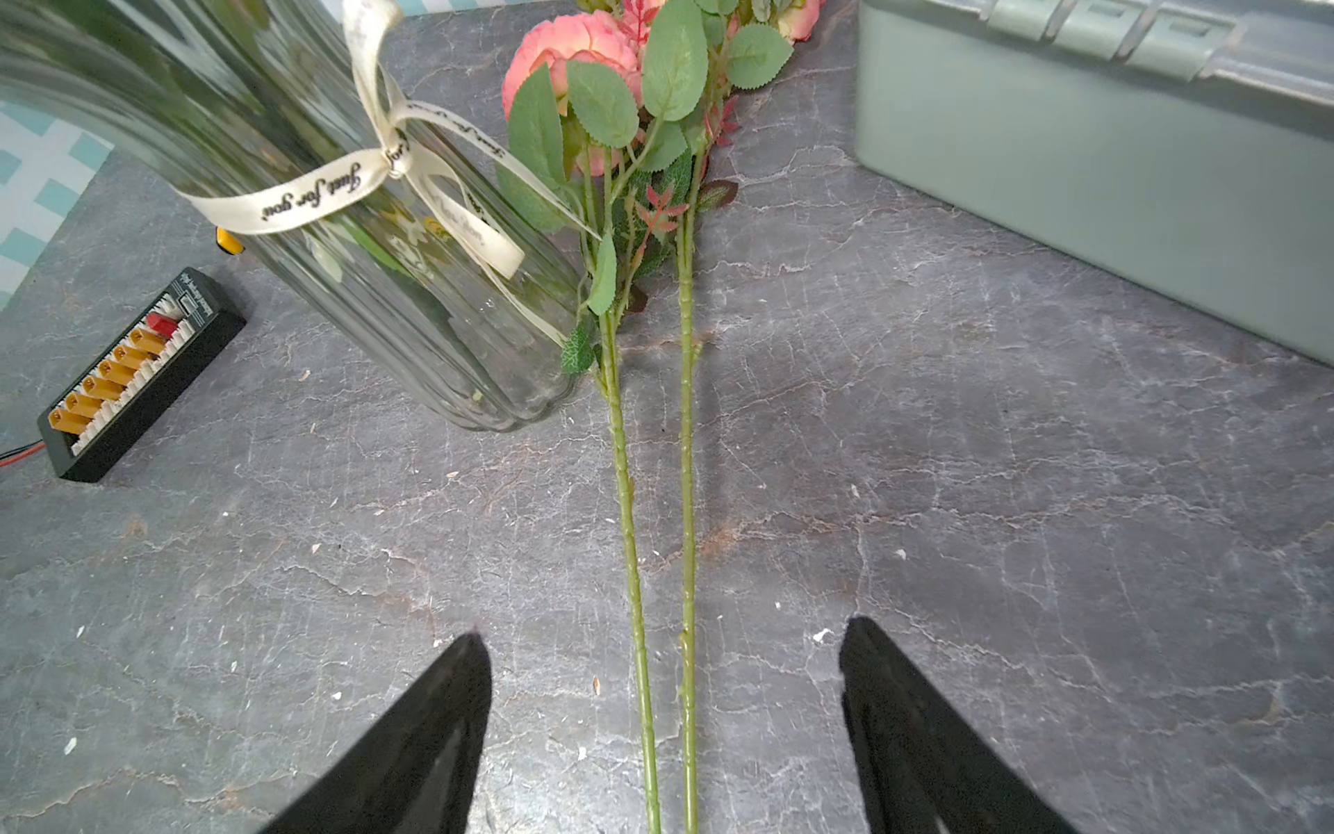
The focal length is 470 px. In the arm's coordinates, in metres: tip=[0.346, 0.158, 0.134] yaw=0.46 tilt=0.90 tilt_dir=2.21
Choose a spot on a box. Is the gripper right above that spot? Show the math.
Box: pixel (1083, 180)
Where the gripper would land: (719, 647)
Gap right in the image ≈ 0.160 m
Gap up in the image ≈ 0.161 m
Image right, in the arm's axes = (cos(yaw), sin(yaw)) = (cos(0.46), sin(0.46)) = (0.896, 0.444)
Image up, in the arm's axes = (-sin(yaw), cos(yaw)) = (-0.444, 0.896)
Move = gap right × image right + gap up × image up = 0.160 × (0.896, 0.444) + 0.161 × (-0.444, 0.896) = (0.072, 0.215) m
New position = tip + move = (0.346, 0.158) + (0.072, 0.215) = (0.418, 0.373) m
Length of the move = √(0.072² + 0.215²) = 0.227 m
Lined up (within 0.02 m)? 0.227 ≥ 0.02, so no
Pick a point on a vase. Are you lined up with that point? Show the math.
Vase: pixel (404, 305)
Where the gripper would land: (719, 647)
Gap right in the image ≈ -0.103 m
Gap up in the image ≈ 0.111 m
Image right, in the arm's axes = (cos(yaw), sin(yaw)) = (cos(0.46), sin(0.46)) = (0.896, 0.444)
Image up, in the arm's axes = (-sin(yaw), cos(yaw)) = (-0.444, 0.896)
Move = gap right × image right + gap up × image up = -0.103 × (0.896, 0.444) + 0.111 × (-0.444, 0.896) = (-0.142, 0.054) m
New position = tip + move = (0.346, 0.158) + (-0.142, 0.054) = (0.204, 0.212) m
Length of the move = √((-0.142)² + 0.054²) = 0.152 m
Lined up (within 0.02 m)? 0.152 ≥ 0.02, so no
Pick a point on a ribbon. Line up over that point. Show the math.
Ribbon: pixel (340, 186)
Where the gripper would land: (719, 647)
Gap right in the image ≈ -0.087 m
Gap up in the image ≈ 0.115 m
Image right, in the arm's axes = (cos(yaw), sin(yaw)) = (cos(0.46), sin(0.46)) = (0.896, 0.444)
Image up, in the arm's axes = (-sin(yaw), cos(yaw)) = (-0.444, 0.896)
Move = gap right × image right + gap up × image up = -0.087 × (0.896, 0.444) + 0.115 × (-0.444, 0.896) = (-0.129, 0.064) m
New position = tip + move = (0.346, 0.158) + (-0.129, 0.064) = (0.217, 0.222) m
Length of the move = √((-0.129)² + 0.064²) = 0.144 m
Lined up before moving (within 0.02 m)? 0.144 ≥ 0.02, so no
